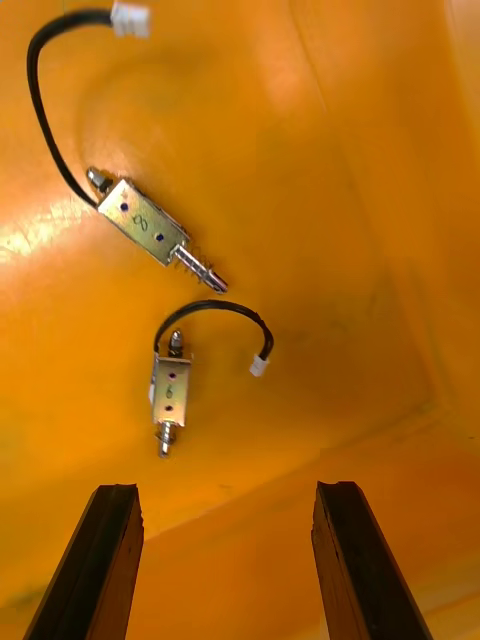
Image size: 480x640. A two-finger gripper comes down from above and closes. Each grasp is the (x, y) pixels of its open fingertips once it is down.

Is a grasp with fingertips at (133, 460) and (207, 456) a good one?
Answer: No

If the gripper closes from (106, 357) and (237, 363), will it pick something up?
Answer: Yes

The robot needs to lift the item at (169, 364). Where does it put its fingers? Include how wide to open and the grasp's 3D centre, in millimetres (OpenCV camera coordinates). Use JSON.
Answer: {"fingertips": [[124, 402], [211, 408]], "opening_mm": 37, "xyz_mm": [-26, 41, 168]}

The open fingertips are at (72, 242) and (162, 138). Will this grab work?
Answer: Yes

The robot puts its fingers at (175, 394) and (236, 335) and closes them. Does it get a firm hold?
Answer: No

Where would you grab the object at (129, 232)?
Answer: [[142, 276], [204, 201]]

